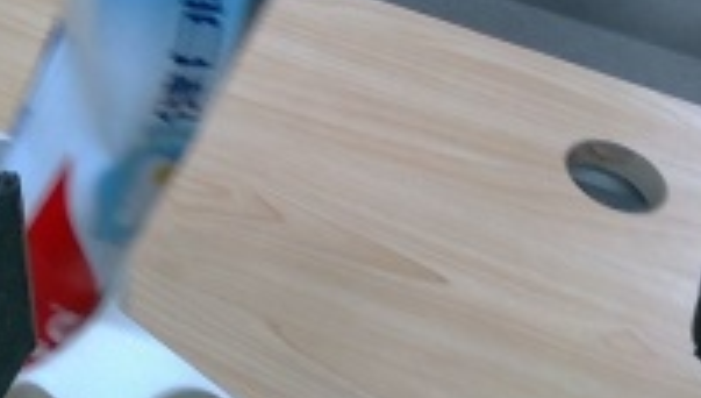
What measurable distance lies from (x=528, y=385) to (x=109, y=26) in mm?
215

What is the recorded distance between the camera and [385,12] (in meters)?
0.444

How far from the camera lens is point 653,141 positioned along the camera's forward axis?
15.89 inches

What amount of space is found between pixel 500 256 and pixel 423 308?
4.8 cm

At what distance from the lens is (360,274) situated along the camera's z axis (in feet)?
1.010

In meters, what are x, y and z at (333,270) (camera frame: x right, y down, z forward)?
(-0.008, 0.028, 0.307)

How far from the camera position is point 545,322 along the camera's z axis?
309 millimetres

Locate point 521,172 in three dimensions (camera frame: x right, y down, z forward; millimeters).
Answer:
(81, -13, 368)

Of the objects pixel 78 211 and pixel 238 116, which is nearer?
pixel 78 211

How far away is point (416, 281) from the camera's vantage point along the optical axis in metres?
0.311

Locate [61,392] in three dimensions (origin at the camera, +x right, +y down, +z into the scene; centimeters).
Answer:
(-5.6, 3.7, 14.5)

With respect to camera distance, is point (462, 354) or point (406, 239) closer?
point (462, 354)

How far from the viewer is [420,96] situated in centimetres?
39.5

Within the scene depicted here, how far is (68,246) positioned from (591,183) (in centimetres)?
29.0

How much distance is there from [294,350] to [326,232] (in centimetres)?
6.0

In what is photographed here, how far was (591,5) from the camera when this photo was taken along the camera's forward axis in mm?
1642

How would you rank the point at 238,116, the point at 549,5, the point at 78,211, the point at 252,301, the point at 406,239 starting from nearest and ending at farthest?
1. the point at 78,211
2. the point at 252,301
3. the point at 406,239
4. the point at 238,116
5. the point at 549,5

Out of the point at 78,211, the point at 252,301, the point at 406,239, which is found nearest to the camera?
the point at 78,211

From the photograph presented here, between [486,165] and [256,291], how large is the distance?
0.136 meters

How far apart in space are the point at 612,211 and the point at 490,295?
0.088m

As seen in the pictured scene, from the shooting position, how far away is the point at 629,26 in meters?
1.608

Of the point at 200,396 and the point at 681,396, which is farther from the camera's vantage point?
the point at 681,396

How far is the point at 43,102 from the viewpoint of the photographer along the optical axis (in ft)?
0.484
